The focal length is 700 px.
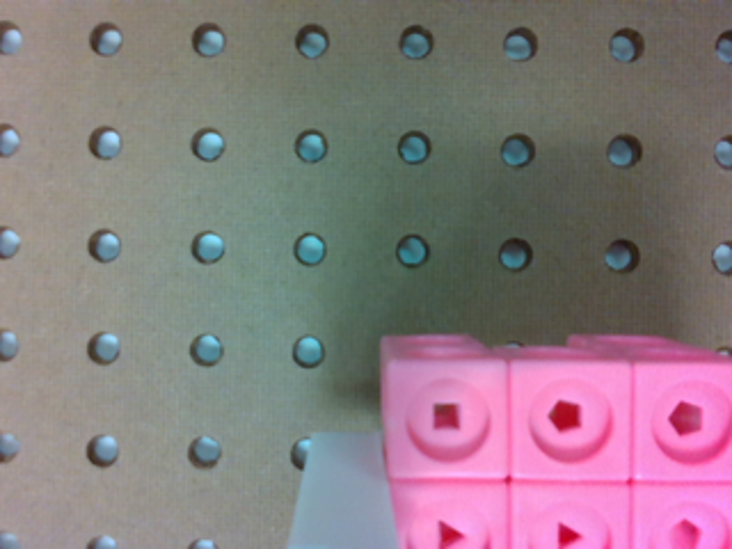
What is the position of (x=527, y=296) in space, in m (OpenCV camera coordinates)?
(0.039, 0.006, 0.172)

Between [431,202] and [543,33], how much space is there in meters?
0.049

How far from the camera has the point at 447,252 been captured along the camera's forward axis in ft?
0.566

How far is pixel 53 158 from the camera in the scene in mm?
175

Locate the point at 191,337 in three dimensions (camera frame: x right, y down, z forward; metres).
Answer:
(-0.044, 0.016, 0.175)

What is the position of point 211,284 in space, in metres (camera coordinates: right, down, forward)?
(-0.039, 0.003, 0.174)

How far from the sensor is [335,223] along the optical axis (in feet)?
0.568

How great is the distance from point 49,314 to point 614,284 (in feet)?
0.457

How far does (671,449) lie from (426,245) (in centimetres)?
13.3

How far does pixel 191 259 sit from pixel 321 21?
67 millimetres

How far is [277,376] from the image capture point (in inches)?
6.86

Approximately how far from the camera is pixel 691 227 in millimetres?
171

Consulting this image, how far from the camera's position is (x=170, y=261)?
17.4 cm

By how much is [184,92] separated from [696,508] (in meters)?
0.160

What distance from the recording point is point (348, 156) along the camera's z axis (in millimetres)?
173

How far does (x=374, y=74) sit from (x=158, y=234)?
6.6cm

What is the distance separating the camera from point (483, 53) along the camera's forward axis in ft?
0.564

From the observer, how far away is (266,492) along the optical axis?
17.5cm
